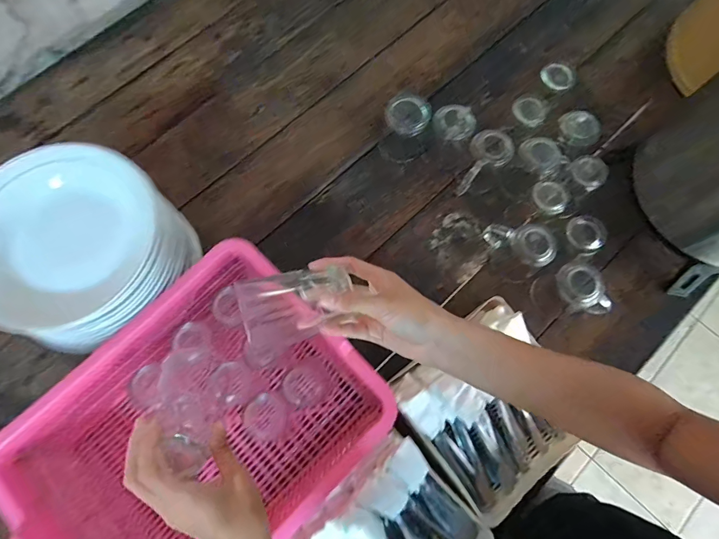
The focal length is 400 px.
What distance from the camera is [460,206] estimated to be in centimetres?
65.1

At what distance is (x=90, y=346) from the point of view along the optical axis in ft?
1.576

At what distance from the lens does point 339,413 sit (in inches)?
21.91

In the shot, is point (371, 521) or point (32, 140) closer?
point (371, 521)

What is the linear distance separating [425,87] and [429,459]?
23.89 inches

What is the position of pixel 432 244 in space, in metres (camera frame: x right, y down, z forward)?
(0.119, -0.041, 0.646)

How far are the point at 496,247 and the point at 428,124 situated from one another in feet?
0.715

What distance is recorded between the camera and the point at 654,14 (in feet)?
2.267

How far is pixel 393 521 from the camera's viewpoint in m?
0.487

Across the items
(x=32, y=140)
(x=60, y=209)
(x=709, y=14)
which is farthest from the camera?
(x=32, y=140)

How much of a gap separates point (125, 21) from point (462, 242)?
755 mm

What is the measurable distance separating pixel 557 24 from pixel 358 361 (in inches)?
27.60

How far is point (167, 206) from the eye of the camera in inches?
21.05

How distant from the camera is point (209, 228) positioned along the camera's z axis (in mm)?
654

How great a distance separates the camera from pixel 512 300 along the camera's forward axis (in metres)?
0.637

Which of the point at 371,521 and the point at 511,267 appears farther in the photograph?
the point at 511,267

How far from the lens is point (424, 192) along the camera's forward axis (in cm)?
65.9

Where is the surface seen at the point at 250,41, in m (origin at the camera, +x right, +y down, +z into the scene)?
(-0.204, -0.427, 0.740)

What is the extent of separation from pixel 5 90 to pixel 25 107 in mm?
91

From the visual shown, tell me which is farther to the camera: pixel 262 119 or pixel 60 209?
pixel 262 119

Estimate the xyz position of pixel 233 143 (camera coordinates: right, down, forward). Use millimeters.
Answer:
(-220, -220, 690)

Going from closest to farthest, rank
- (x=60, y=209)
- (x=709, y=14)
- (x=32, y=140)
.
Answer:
1. (x=60, y=209)
2. (x=709, y=14)
3. (x=32, y=140)

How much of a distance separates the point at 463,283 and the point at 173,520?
47.5 cm
